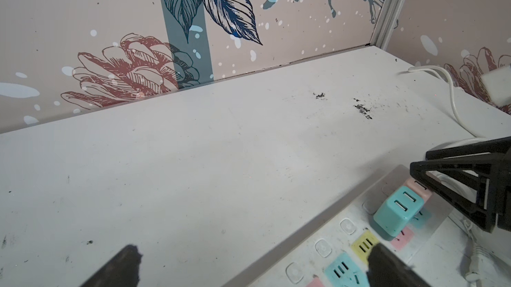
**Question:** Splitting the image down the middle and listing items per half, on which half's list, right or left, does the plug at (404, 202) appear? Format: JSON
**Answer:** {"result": "right"}

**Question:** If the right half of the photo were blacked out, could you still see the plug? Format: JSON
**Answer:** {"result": "no"}

